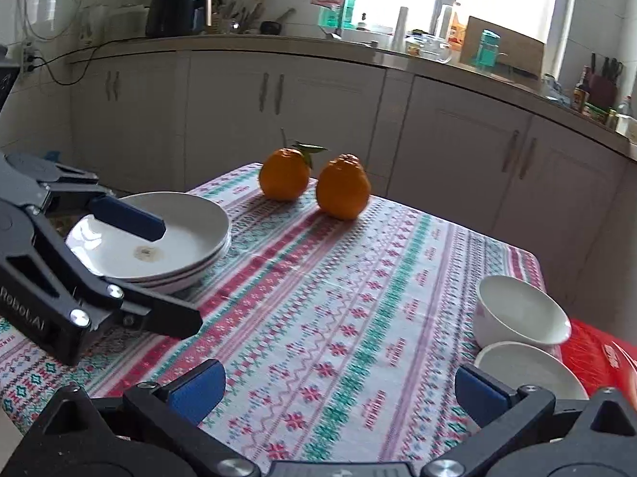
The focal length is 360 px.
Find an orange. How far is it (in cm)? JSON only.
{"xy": [344, 186], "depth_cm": 48.6}
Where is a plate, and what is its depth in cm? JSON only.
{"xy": [197, 222], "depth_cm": 39.9}
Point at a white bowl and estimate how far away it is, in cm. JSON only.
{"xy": [512, 312], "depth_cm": 36.6}
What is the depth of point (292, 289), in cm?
36.8
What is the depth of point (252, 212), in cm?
49.4
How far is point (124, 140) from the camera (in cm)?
134.6
